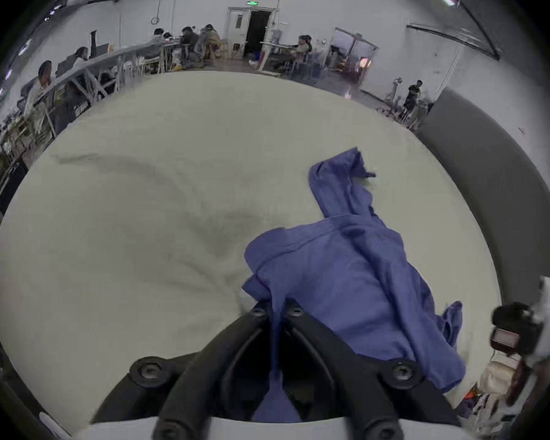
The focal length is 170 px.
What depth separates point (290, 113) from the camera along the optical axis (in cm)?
46.9

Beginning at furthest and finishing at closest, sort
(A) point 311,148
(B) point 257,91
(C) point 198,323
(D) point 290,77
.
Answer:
(D) point 290,77
(B) point 257,91
(A) point 311,148
(C) point 198,323

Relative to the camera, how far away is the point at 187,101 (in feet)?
1.375

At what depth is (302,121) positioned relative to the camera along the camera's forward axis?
45.3 centimetres

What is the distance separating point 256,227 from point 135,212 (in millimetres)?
177

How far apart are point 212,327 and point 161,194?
0.195 meters

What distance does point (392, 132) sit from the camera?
70.4 cm

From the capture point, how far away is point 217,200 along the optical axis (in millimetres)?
236

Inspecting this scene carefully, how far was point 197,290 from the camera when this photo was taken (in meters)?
0.167

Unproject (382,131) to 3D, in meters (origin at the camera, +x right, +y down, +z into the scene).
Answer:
(0.484, -0.401, 0.630)

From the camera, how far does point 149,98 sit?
42.4 centimetres

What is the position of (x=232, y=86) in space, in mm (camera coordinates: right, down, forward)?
(-173, -552, 570)

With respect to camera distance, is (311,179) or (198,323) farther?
(311,179)

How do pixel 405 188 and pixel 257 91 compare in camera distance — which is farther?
pixel 257 91

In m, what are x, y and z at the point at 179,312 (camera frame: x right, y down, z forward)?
(-0.101, 0.096, 0.149)

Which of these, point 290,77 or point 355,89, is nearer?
point 290,77

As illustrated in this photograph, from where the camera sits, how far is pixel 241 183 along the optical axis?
0.263 metres

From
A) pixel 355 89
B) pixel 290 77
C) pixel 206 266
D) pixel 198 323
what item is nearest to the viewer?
pixel 198 323

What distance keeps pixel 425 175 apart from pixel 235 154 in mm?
684

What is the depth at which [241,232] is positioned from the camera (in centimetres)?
21.8

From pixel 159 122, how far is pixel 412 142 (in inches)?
46.14

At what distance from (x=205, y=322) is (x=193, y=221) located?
12.4 centimetres

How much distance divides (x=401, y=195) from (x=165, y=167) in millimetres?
509
